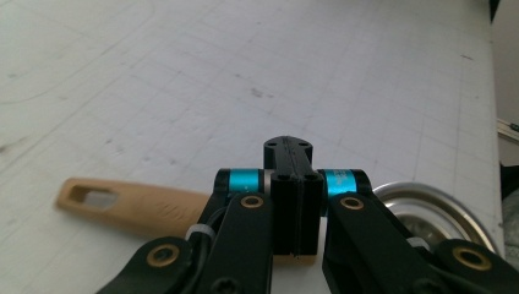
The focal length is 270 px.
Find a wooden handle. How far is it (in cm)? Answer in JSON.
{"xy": [156, 211], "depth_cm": 10.6}
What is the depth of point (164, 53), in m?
0.194
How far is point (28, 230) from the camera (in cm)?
12.0
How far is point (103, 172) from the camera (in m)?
0.139
